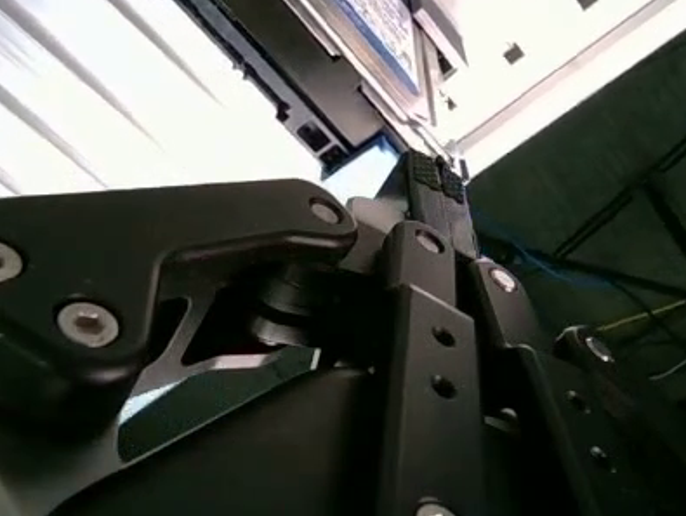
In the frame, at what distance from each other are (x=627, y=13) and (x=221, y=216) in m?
0.273

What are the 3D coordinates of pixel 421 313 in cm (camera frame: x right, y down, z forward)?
(1.1, 0.8, 9.6)

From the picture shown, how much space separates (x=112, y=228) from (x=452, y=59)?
0.215m

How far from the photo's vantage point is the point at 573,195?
129.0 centimetres

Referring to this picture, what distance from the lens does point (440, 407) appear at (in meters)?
0.081

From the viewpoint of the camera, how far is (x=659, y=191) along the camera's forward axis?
1.263 meters

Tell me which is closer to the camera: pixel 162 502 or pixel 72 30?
pixel 162 502

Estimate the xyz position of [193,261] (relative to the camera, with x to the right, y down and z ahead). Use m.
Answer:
(-0.020, 0.000, 0.092)

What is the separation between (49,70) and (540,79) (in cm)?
23.4

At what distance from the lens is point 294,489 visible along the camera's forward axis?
0.072 metres

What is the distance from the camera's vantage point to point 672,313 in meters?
1.452

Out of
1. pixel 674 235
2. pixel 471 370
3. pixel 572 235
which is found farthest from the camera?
pixel 572 235

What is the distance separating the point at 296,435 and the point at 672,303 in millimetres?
1538

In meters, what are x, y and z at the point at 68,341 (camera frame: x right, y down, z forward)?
(-0.027, 0.008, 0.070)

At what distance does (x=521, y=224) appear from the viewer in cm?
133.7

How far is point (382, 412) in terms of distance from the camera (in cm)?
7.9

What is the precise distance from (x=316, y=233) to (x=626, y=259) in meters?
1.379

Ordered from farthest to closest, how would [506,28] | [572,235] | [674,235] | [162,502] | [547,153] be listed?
[572,235] > [547,153] > [674,235] > [506,28] > [162,502]

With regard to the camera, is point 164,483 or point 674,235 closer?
point 164,483

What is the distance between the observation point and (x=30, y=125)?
1.139ft

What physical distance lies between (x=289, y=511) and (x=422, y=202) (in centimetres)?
8.9

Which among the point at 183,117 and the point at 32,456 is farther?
the point at 183,117

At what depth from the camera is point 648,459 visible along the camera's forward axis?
102 millimetres
